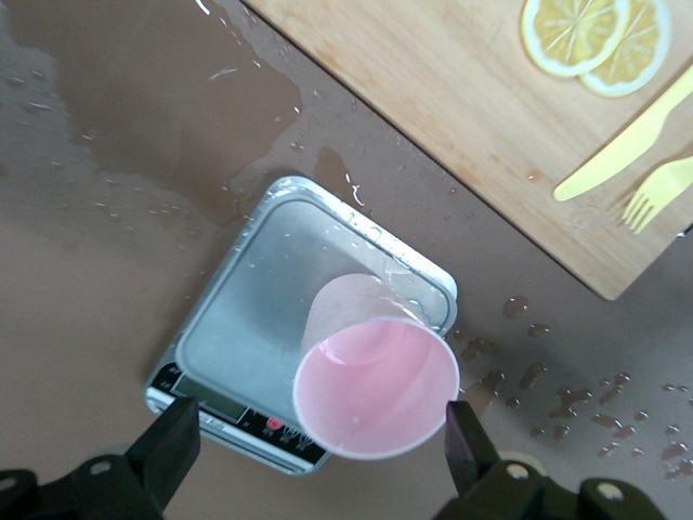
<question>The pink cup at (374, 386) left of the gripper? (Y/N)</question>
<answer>N</answer>
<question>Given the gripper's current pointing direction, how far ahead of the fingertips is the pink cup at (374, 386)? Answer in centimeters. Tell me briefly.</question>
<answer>To be level with the pink cup at (374, 386), the gripper must still advance 8.5cm.</answer>
